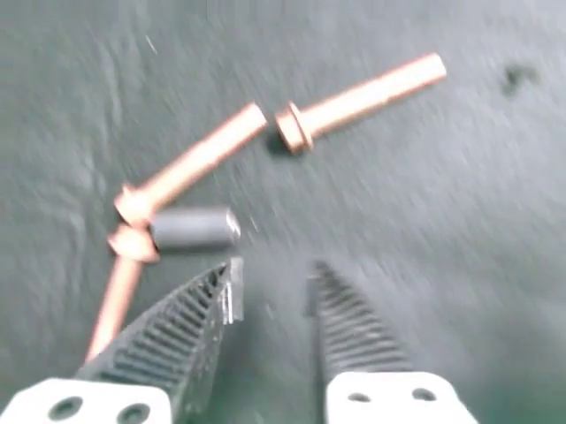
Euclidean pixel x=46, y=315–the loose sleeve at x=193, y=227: 7.8 cm
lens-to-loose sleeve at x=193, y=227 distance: 16.4 cm
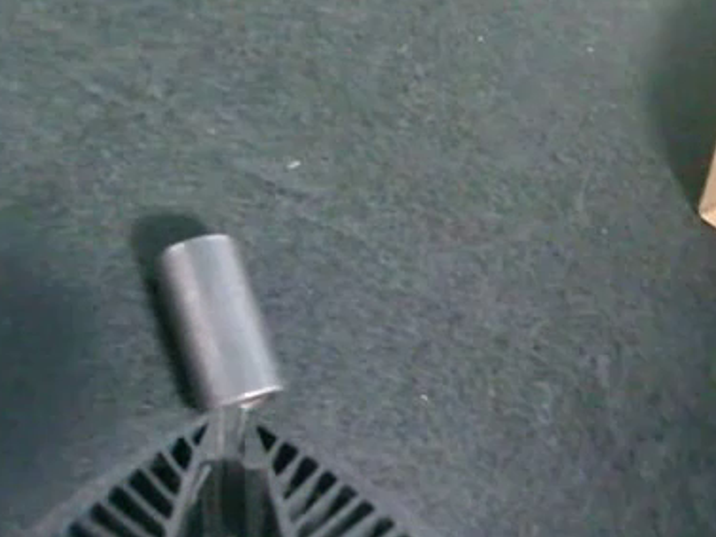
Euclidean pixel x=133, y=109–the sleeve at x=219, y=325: 5.5 cm
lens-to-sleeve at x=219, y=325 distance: 15.8 cm
